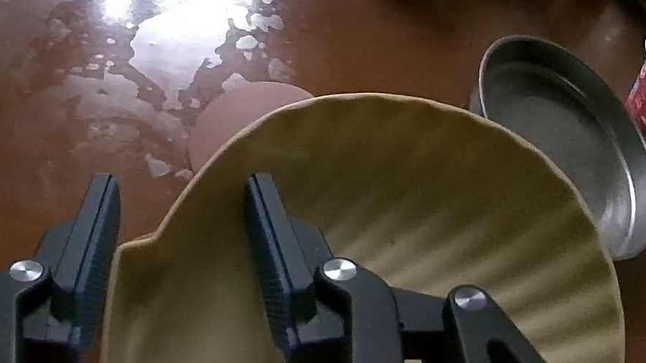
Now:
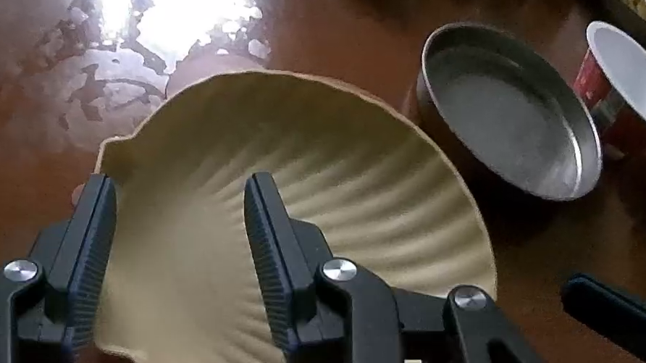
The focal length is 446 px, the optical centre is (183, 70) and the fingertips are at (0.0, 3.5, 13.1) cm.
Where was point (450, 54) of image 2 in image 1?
[504, 72]
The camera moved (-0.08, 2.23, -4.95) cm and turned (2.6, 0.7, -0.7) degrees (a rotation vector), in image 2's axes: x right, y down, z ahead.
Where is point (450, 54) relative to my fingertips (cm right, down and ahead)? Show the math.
In image 1: (504, 72)
Lens distortion: too large to triangulate
Depth: about 24.6 cm
Right of the camera: about 16.9 cm
Down from the camera: about -1.0 cm
Offset = (right, down, depth) - fingertips = (16.9, -1.0, 24.6) - (0.0, 3.5, 13.1) = (16.9, -4.5, 11.5) cm
Would closing now pinch that exact spot? no
